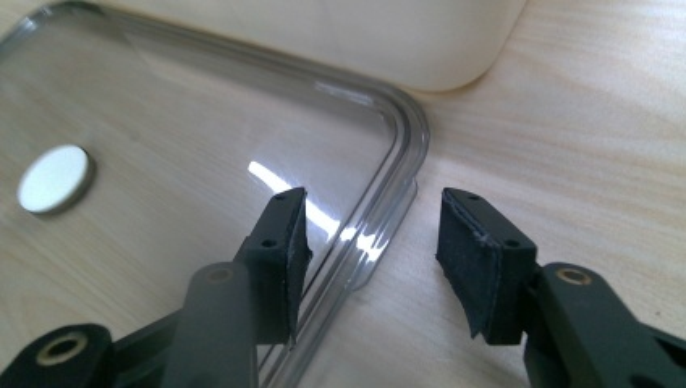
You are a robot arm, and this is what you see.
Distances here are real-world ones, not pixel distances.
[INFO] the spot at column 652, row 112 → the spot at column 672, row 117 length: 0.006 m
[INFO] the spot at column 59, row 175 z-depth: 0.163 m
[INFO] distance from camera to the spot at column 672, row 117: 0.121 m
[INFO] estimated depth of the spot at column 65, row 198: 0.157 m
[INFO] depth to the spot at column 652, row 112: 0.124 m
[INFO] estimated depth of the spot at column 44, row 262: 0.150 m
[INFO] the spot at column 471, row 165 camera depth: 0.129 m
